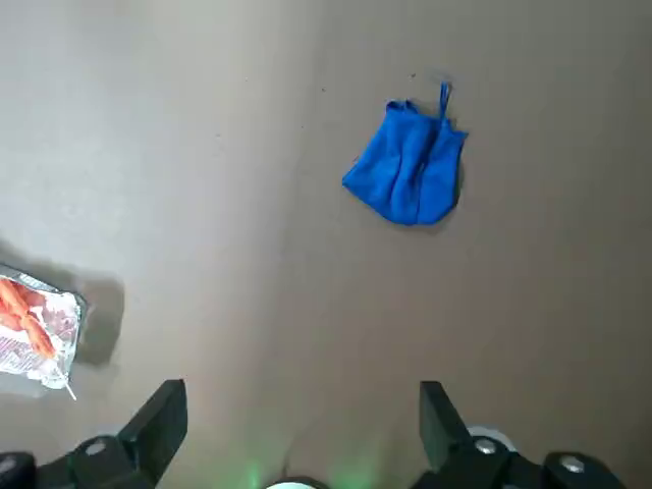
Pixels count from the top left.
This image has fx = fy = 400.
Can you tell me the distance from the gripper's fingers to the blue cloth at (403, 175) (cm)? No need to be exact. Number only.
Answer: 43
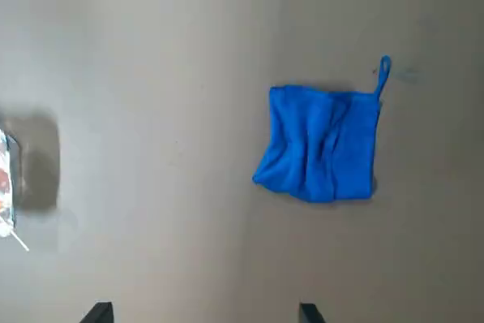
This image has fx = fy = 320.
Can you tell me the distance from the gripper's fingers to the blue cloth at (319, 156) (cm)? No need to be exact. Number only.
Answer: 31
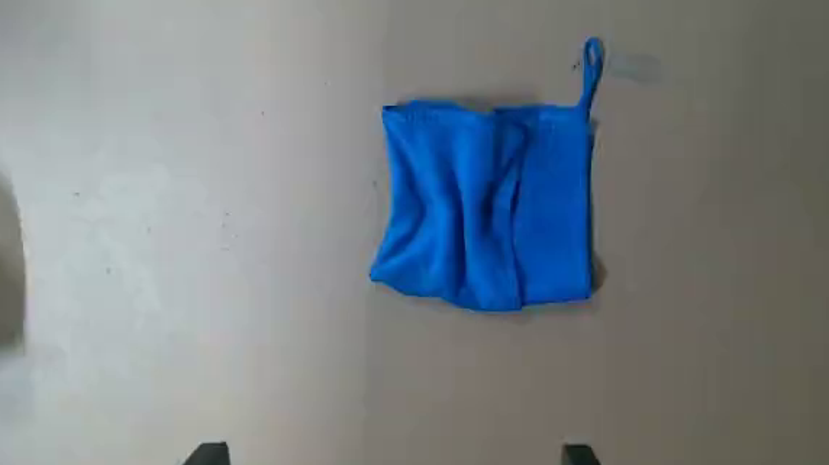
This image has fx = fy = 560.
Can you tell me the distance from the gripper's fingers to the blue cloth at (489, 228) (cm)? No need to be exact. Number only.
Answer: 27
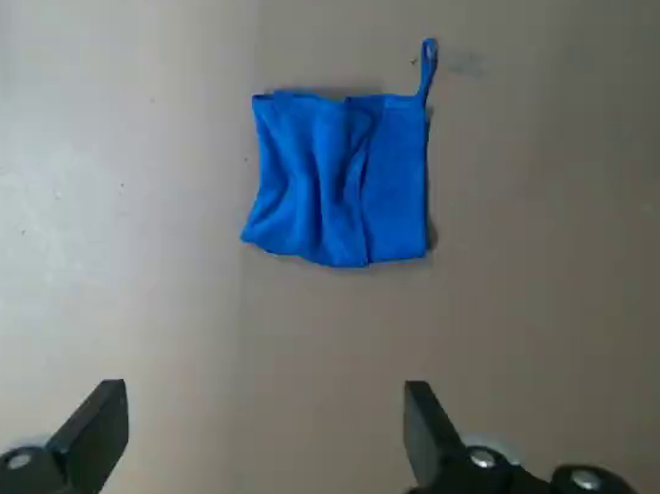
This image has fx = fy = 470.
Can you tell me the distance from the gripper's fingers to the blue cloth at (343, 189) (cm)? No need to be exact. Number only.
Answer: 27
